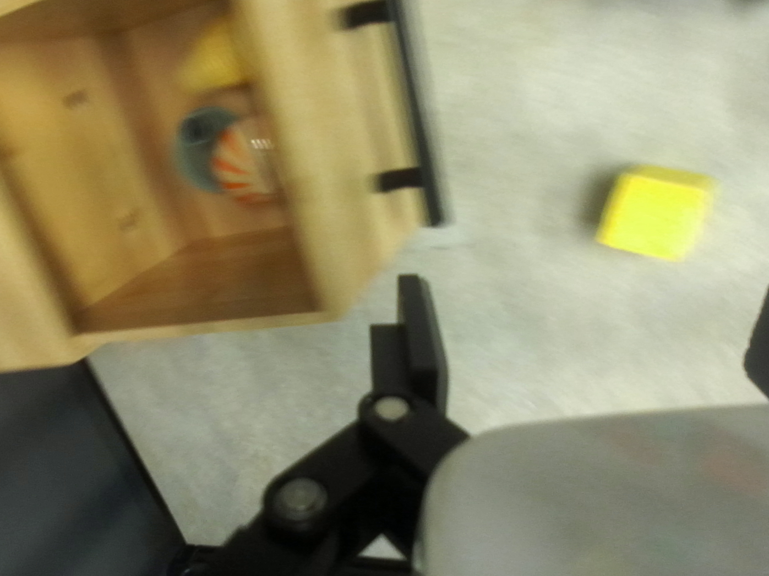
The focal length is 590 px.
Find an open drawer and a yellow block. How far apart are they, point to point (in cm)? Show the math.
Open drawer: pixel (322, 148), depth ≈ 23.5 cm
Yellow block: pixel (657, 213), depth ≈ 30.1 cm
Offset in the image plane ≈ 16.4 cm
Depth offset = 30.1 - 23.5 = 6.6 cm
Distance = √(offset in the image plane² + depth offset²) = √(16.4² + 6.6²) = 17.7 cm
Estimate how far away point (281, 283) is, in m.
0.304
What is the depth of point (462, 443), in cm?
8.5
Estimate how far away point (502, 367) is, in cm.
40.7
